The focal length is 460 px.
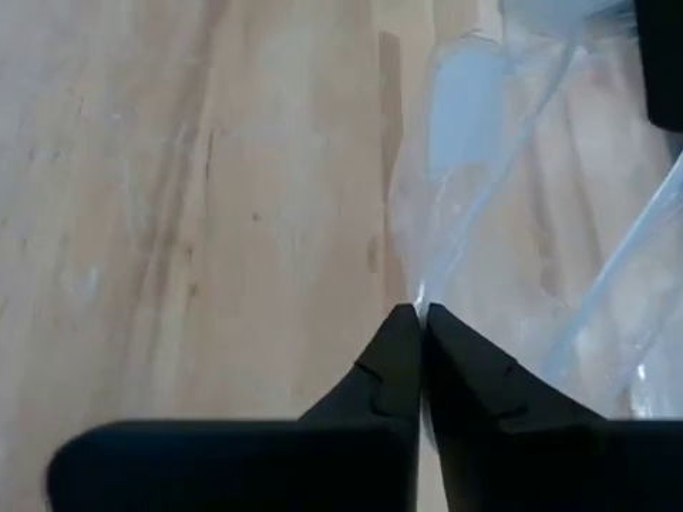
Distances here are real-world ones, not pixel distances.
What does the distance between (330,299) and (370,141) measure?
0.090 metres

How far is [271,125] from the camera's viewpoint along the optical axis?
218 mm

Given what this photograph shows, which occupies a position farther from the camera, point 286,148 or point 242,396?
point 286,148

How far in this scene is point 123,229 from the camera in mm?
176

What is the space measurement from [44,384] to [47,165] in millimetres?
77

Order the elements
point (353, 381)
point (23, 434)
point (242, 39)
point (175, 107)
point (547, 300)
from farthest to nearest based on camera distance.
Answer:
point (547, 300) > point (242, 39) > point (175, 107) > point (23, 434) > point (353, 381)

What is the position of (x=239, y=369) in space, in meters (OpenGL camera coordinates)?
(-0.038, -0.042, -0.177)

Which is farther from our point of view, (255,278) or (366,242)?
(366,242)

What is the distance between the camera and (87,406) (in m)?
0.154

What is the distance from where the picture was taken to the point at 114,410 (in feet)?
0.514

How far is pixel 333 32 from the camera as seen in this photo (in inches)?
10.06

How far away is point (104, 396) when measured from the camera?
157 millimetres

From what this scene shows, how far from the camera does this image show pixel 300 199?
0.212 m

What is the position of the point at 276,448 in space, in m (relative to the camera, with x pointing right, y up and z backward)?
(-0.005, -0.014, -0.035)

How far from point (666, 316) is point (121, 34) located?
362mm

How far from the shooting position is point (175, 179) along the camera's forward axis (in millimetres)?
191

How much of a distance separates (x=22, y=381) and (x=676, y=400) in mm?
348
